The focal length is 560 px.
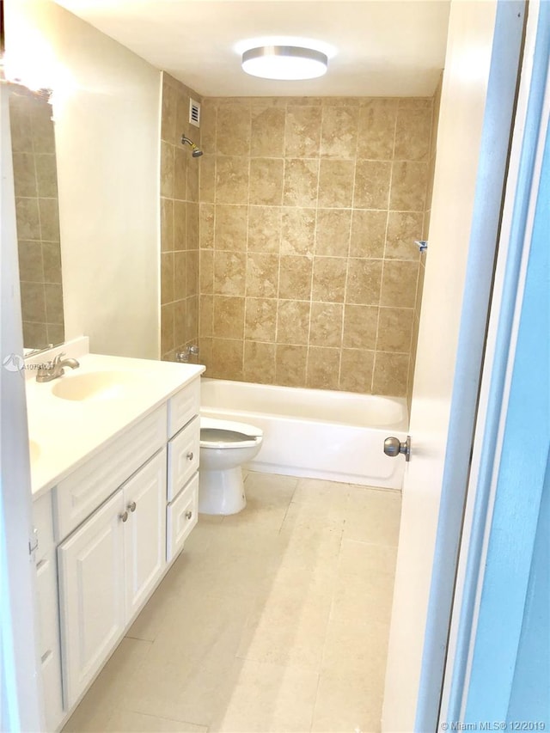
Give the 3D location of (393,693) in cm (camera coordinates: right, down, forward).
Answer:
(29, 80, 138)

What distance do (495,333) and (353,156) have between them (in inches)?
125

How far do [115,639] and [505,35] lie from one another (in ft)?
6.01

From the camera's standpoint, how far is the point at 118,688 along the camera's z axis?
181cm

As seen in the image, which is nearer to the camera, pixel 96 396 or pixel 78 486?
pixel 78 486

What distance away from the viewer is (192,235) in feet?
12.2

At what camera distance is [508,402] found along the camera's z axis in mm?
599

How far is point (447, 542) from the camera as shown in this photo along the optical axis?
782mm

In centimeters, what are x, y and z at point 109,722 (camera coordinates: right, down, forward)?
(-50, 107, 169)

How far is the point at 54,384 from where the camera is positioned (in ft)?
6.72

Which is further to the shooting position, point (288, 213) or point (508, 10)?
point (288, 213)

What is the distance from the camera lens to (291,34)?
94.0 inches

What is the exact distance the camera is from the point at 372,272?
11.9ft

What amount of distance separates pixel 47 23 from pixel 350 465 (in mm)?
2559

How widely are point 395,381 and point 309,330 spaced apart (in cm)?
68

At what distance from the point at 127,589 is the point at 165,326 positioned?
6.02 ft

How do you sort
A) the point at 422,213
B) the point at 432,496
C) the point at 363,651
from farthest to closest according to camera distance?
the point at 422,213 → the point at 363,651 → the point at 432,496

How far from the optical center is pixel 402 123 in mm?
3402

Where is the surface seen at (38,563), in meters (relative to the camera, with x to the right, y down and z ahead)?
(-0.56, 0.46, 1.31)

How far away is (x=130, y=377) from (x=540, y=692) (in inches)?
71.6

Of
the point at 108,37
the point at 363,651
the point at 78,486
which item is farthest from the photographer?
the point at 108,37

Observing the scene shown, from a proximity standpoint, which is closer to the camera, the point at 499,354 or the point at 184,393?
the point at 499,354

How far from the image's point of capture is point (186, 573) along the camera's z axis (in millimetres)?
2410
